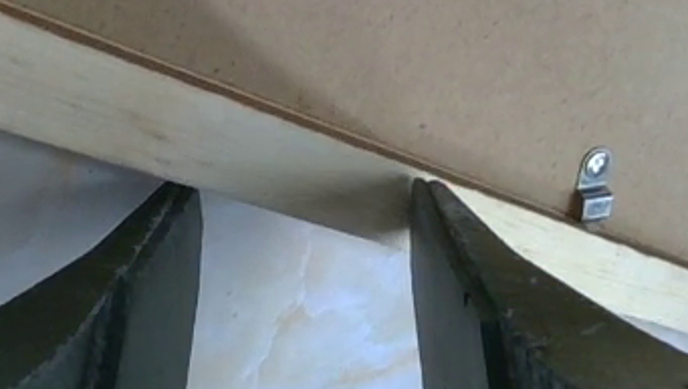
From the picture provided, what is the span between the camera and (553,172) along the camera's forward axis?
188 mm

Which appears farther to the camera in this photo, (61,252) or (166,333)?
(61,252)

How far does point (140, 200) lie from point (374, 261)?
54 mm

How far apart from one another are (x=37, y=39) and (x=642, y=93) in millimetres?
127

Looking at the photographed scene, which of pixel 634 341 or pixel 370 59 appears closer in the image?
pixel 634 341

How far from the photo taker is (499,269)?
0.108 m

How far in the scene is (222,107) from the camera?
0.461ft

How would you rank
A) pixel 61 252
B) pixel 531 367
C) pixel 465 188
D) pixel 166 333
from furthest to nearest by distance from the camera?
pixel 465 188, pixel 61 252, pixel 166 333, pixel 531 367

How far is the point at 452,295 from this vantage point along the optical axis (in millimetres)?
108

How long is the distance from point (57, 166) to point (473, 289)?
74 mm

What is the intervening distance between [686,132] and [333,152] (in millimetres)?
92

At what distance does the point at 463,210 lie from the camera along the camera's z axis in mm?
134

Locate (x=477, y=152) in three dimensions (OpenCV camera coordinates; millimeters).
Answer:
(26, -9, 175)

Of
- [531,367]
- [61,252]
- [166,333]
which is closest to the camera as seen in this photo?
[531,367]

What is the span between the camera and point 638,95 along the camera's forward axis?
188mm

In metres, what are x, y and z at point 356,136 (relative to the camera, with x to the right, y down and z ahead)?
(0.002, -0.011, 0.160)

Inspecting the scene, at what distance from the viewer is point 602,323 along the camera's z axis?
3.67 inches

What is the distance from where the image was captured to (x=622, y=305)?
211 millimetres

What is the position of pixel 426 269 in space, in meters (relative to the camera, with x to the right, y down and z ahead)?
(0.012, 0.011, 0.133)

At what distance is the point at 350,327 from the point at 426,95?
54 mm

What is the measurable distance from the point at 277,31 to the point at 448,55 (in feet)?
0.116

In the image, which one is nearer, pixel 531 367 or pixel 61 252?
pixel 531 367

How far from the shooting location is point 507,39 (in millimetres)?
165
